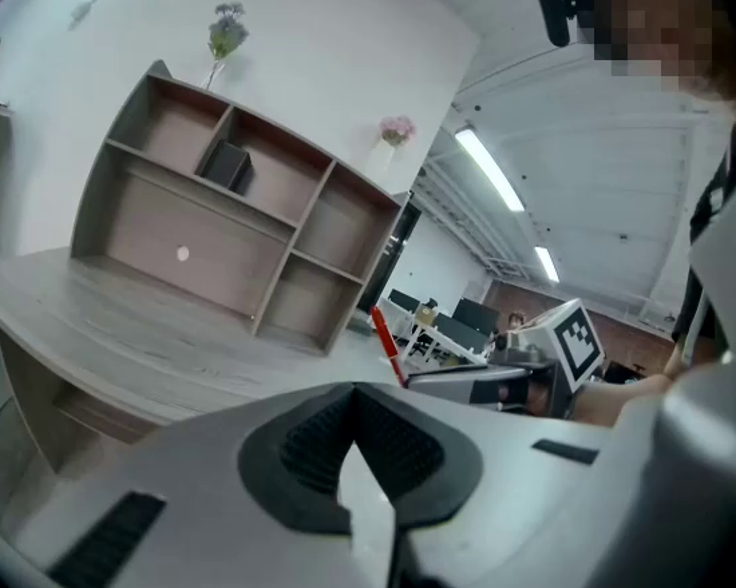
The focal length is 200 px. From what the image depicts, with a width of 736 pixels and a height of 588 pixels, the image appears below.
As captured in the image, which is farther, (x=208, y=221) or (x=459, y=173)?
(x=459, y=173)

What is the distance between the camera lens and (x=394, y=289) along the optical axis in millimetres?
2956

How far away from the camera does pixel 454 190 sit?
210.6 cm

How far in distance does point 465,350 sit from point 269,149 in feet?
5.958

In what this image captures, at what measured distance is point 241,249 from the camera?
386 millimetres

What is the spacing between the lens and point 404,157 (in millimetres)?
500

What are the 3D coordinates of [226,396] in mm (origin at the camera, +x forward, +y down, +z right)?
(205, 132, -175)

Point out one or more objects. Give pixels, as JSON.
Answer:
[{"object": "pen", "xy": [384, 342]}]

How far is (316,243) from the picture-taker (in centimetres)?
45.7

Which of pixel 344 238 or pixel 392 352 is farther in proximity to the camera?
pixel 344 238

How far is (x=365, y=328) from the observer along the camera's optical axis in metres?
3.017

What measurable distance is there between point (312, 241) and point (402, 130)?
0.332m

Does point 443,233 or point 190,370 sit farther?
point 443,233

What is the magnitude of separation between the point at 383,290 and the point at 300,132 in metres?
2.835

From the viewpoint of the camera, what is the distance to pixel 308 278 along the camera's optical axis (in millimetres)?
472

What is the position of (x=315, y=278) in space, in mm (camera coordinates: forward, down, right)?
(479, -37, -129)

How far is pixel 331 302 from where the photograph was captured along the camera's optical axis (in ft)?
1.698

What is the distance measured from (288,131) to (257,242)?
0.236 m
